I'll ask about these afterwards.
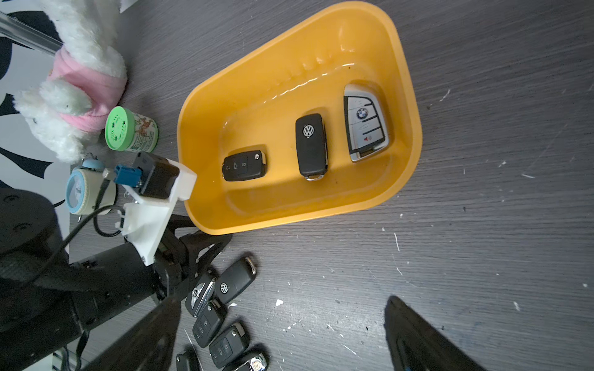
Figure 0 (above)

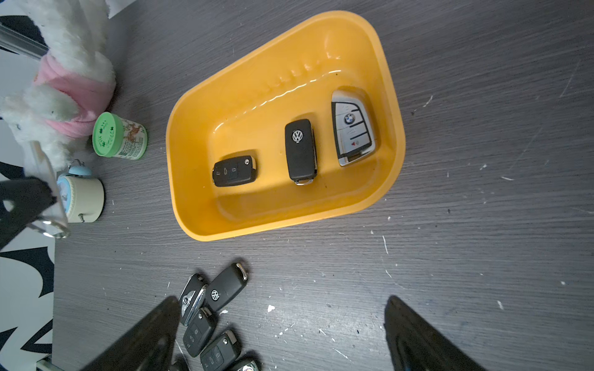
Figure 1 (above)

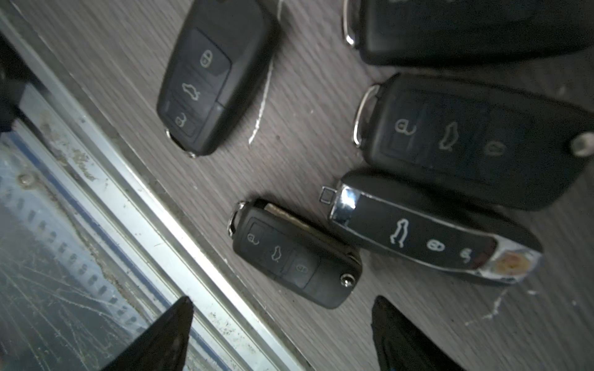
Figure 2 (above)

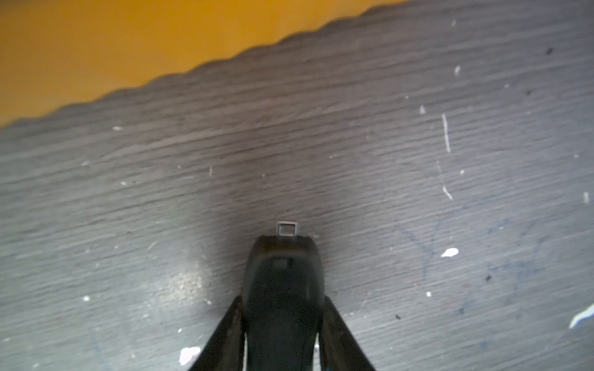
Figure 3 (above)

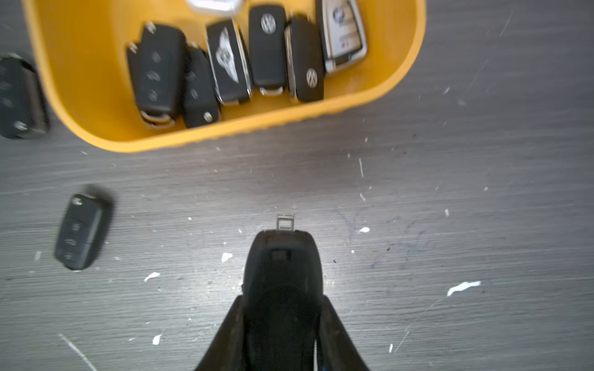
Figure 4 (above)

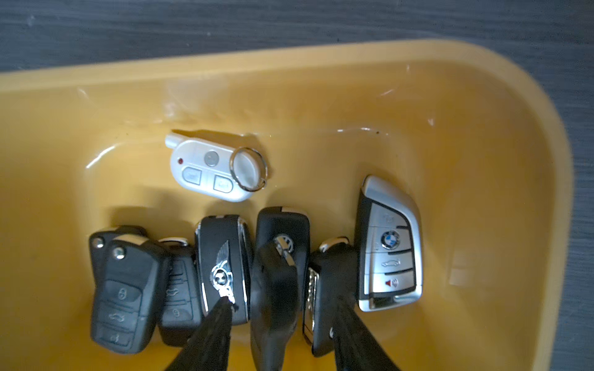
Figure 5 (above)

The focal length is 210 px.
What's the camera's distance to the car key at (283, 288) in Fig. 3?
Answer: Somewhere near 7 cm.
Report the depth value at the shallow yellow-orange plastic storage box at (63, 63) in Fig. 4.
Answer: Roughly 14 cm from the viewpoint.
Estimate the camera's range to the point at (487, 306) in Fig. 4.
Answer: Looks like 20 cm.
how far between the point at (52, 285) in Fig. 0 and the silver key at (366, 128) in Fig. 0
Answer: ~27 cm
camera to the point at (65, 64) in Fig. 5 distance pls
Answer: That's 13 cm.
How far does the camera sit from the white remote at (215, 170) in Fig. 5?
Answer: 12 cm from the camera.
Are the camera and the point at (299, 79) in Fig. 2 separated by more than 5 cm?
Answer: Yes.
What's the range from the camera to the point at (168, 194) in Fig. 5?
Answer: Roughly 13 cm from the viewpoint.
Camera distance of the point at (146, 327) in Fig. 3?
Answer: Approximately 9 cm.
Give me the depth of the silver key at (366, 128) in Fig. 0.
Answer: About 21 cm from the camera.
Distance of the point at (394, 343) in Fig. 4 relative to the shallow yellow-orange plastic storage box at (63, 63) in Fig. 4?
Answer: Looks like 35 cm.
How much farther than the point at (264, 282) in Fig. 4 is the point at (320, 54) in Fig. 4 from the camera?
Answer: Close to 10 cm.
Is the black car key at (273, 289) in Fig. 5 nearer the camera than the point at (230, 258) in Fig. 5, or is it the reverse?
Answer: It looks like the black car key at (273, 289) in Fig. 5 is nearer.
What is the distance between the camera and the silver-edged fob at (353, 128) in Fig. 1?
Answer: Depth: 21 cm.
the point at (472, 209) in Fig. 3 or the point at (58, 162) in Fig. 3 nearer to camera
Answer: The point at (58, 162) in Fig. 3, I think.
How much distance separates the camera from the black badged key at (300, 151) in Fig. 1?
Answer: 23 cm, roughly.
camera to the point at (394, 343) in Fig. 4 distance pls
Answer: The point at (394, 343) in Fig. 4 sits about 21 cm away.
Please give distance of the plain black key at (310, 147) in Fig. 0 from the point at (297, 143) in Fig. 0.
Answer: Around 2 cm.
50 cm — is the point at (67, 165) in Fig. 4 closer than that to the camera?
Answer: Yes.
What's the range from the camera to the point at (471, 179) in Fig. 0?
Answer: It's roughly 18 cm from the lens.
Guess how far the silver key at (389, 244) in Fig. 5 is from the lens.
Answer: It's 12 cm away.
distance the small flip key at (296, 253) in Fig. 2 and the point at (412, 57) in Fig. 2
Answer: It comes to 8 cm.
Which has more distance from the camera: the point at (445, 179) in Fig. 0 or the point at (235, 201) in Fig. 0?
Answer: That's the point at (235, 201) in Fig. 0.
